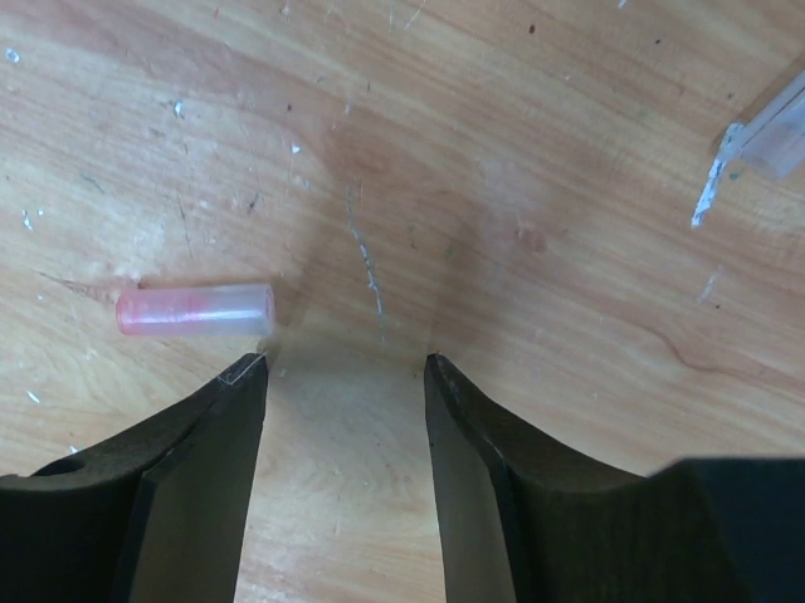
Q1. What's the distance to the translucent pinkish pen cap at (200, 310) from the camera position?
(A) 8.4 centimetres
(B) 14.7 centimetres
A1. B

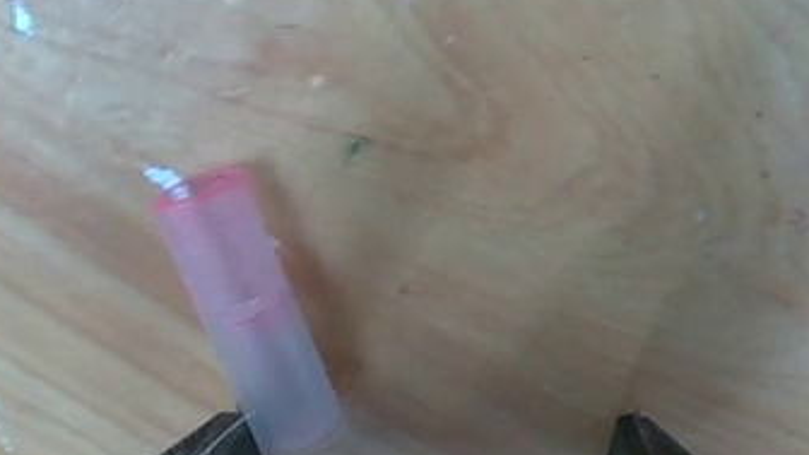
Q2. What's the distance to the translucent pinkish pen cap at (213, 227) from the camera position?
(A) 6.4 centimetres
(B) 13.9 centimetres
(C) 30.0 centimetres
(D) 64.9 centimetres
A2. B

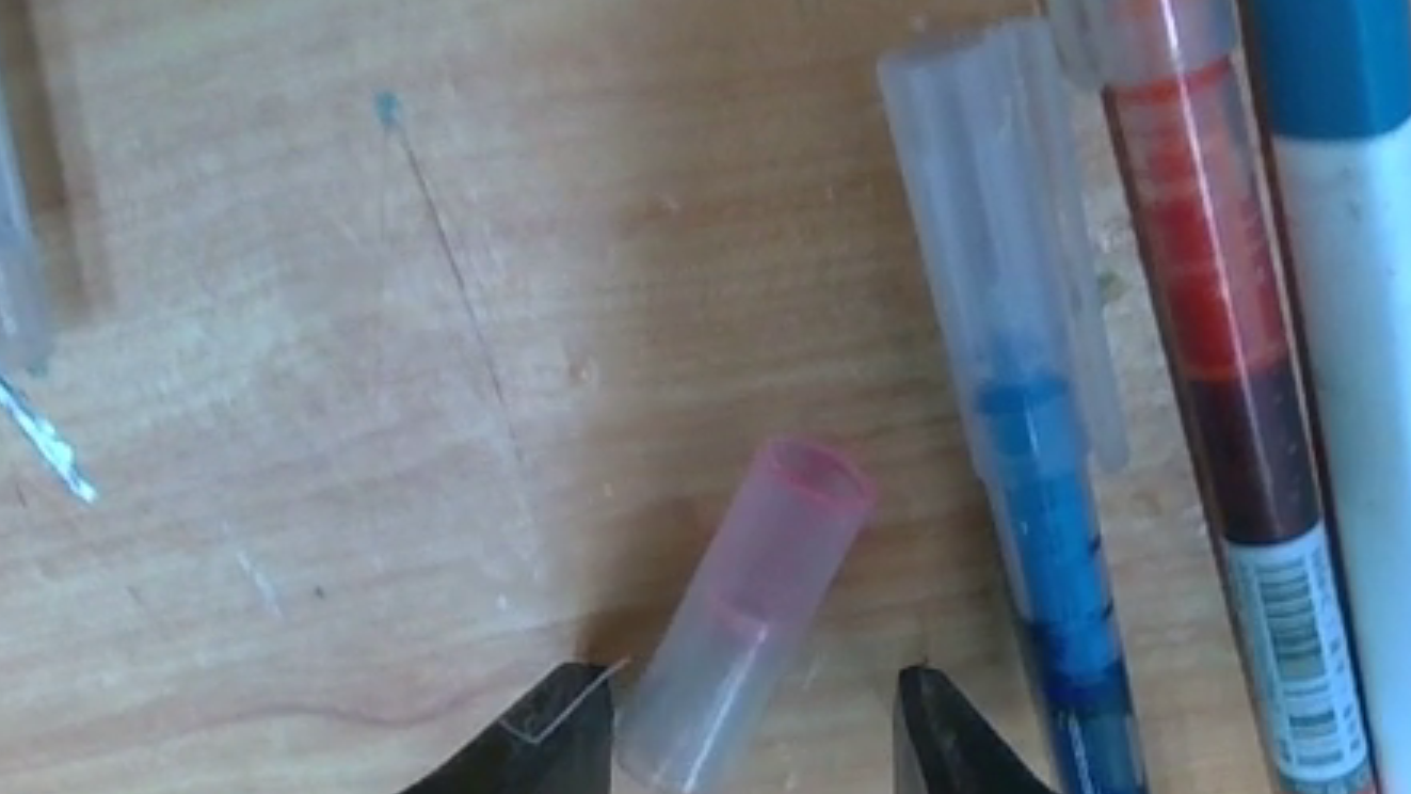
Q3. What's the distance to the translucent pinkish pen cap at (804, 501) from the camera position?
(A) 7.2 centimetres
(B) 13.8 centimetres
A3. B

